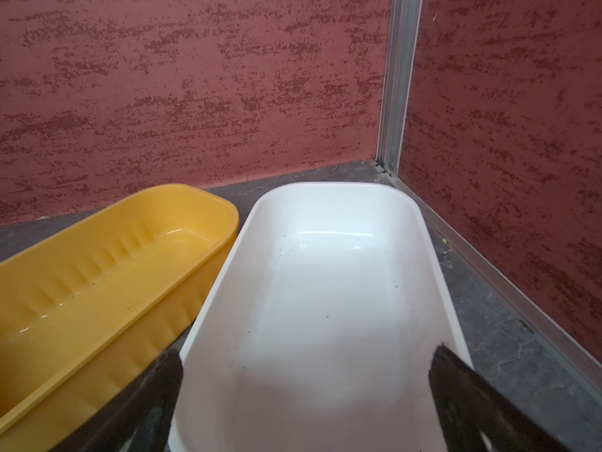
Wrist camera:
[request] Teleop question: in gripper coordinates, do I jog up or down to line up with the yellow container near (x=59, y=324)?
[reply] Down
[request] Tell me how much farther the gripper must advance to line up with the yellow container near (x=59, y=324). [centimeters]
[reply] About 11.9 cm
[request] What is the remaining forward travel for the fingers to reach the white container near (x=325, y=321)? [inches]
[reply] About 4.0 in
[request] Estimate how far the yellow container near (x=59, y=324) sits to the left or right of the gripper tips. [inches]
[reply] Left: 9.2 in
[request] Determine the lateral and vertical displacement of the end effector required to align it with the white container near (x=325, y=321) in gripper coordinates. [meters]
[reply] Right: 0.022 m, then down: 0.089 m
